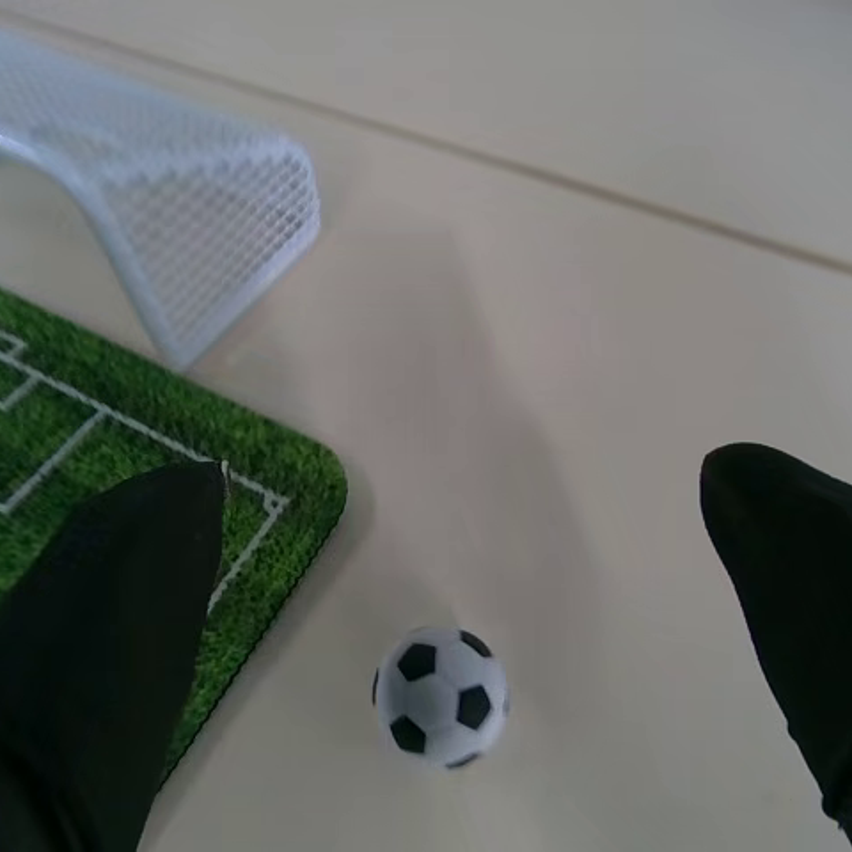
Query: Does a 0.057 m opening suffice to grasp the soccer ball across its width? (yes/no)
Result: yes
